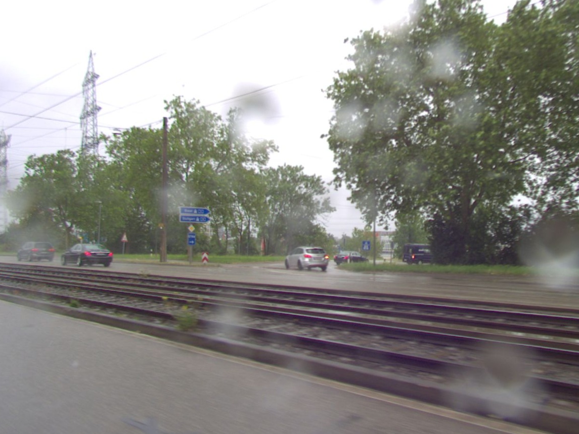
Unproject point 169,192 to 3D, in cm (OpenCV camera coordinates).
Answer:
(-1056, -207, 4674)

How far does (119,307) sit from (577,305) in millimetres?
11027

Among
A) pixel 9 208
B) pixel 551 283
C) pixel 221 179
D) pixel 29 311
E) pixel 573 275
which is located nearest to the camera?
pixel 29 311

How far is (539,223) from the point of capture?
2902cm

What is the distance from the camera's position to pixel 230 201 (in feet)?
145

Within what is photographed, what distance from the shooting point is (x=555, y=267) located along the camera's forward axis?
27.1 meters

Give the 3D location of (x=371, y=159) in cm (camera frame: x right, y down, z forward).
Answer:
(473, -316, 2847)

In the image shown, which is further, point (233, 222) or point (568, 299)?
point (233, 222)

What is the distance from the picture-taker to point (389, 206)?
3892cm

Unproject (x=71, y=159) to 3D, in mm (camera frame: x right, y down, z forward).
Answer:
(-27612, -7090, 68523)

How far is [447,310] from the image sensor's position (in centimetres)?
1037

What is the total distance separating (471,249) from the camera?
32.5 metres

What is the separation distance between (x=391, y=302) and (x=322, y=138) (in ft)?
76.3

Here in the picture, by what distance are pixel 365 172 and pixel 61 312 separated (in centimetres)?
1962

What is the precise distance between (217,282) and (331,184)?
14030 mm

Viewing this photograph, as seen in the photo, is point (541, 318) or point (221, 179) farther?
point (221, 179)

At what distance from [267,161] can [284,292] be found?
3816cm

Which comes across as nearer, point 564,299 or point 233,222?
point 564,299

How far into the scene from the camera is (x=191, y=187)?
146ft

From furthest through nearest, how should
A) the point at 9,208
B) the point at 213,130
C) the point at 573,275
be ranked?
the point at 9,208, the point at 213,130, the point at 573,275

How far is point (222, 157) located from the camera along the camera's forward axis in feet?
156

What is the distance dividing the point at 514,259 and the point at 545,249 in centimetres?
356

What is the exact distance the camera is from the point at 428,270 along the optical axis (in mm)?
28047
